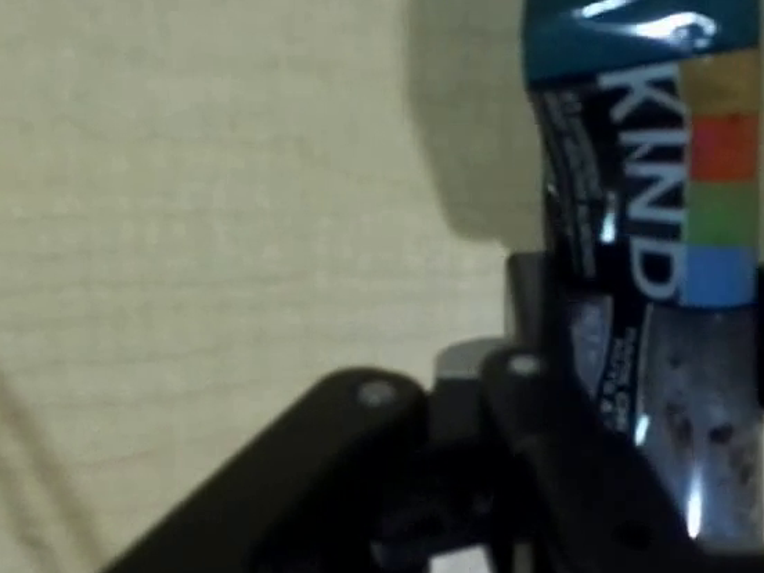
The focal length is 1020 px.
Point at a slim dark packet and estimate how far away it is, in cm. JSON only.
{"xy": [640, 32], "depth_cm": 12.4}
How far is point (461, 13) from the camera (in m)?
0.17
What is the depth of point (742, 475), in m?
0.14
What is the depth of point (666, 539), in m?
0.09
